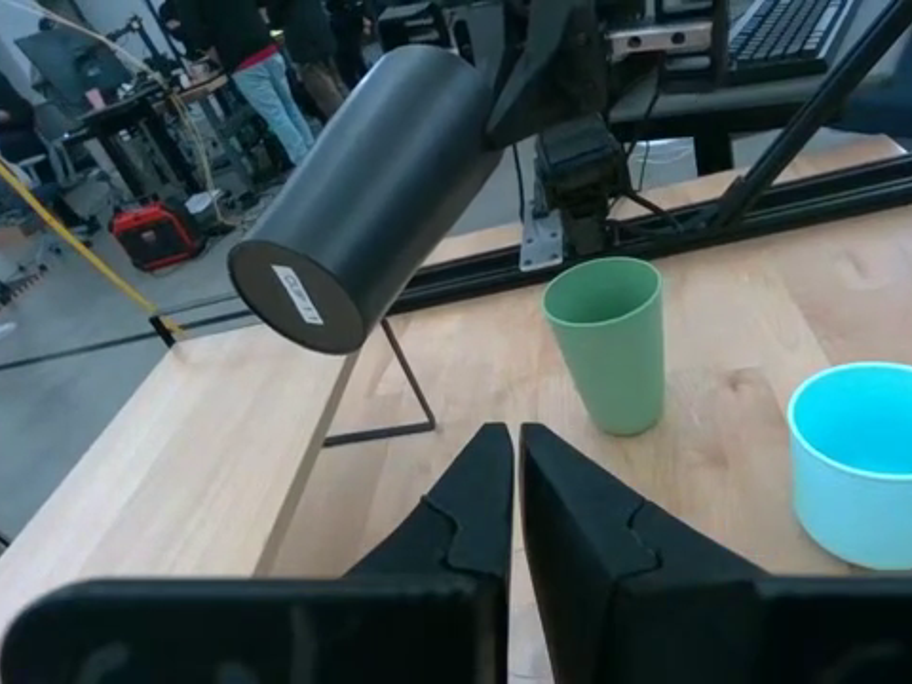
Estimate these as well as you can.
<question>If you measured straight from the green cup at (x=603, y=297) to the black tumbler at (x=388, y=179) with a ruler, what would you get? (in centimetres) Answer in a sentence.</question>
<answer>A straight line from the green cup at (x=603, y=297) to the black tumbler at (x=388, y=179) would be 27.8 centimetres long.</answer>
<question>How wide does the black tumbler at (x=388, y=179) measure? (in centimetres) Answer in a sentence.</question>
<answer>The span of the black tumbler at (x=388, y=179) from edge to edge is 6.1 centimetres.</answer>
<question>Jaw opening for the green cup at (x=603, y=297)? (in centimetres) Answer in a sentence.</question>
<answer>The width of the green cup at (x=603, y=297) is 7.1 centimetres.</answer>
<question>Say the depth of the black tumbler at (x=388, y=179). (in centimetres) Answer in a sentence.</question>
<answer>Seen from the camera, the black tumbler at (x=388, y=179) lies at a depth of 23.7 centimetres.</answer>
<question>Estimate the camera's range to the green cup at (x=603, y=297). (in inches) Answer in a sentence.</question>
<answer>The green cup at (x=603, y=297) appears at a camera distance of 18.8 inches.</answer>
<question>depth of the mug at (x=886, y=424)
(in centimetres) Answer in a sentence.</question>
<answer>In camera coordinates, the mug at (x=886, y=424) has a depth of 35.4 centimetres.</answer>
